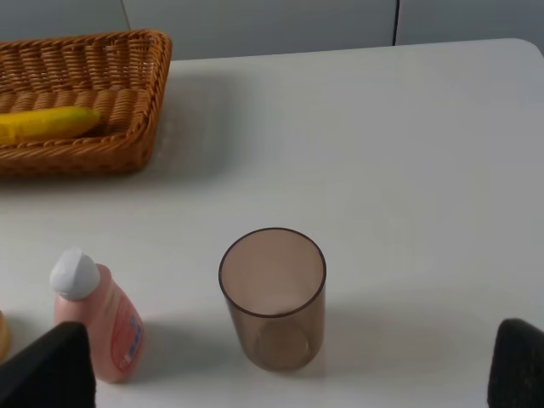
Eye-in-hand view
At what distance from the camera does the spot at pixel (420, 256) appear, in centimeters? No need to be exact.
45 cm.
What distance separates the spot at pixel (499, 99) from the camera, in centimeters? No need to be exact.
59 cm.
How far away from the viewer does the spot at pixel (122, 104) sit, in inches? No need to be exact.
25 in.
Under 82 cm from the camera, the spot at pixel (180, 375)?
Yes.
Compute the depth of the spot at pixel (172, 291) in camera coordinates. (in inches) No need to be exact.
17 in.
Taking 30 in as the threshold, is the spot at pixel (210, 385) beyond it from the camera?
No.
